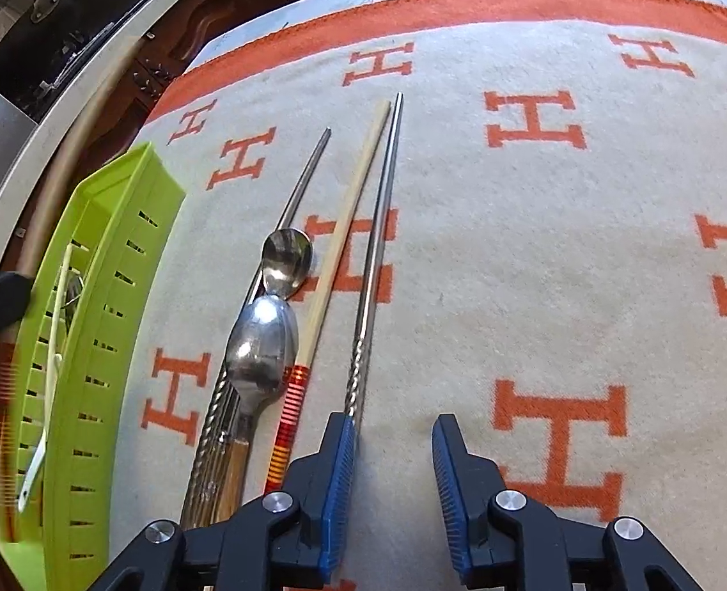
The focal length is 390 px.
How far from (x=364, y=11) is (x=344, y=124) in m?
0.167

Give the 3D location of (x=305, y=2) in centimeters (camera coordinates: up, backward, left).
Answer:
(33.8, -35.7, 7.2)

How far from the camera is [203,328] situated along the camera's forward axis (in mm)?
189

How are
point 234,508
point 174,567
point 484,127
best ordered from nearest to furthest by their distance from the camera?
point 174,567 < point 234,508 < point 484,127

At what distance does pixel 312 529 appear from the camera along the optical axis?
0.233 feet

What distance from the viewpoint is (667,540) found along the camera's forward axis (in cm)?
7.9

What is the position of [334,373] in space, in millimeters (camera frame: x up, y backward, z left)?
(-30, -150, 11)

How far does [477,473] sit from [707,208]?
0.145m

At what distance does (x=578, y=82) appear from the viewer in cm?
16.5

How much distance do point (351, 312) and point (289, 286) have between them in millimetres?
34

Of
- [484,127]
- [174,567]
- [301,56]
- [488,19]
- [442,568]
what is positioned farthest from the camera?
[301,56]

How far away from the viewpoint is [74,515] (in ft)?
0.479

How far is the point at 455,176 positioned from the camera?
0.167 metres

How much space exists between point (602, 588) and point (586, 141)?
172 millimetres

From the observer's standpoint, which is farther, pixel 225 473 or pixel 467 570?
pixel 225 473

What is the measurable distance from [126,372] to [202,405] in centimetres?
7.3

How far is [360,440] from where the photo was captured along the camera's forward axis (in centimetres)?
13.5

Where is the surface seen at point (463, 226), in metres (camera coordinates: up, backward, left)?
(0.028, -0.154, -0.040)

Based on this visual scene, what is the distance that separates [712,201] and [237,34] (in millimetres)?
497

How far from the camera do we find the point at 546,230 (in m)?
0.140

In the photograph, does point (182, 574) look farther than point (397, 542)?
No

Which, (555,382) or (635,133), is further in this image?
(635,133)

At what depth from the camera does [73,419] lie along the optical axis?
0.527 feet
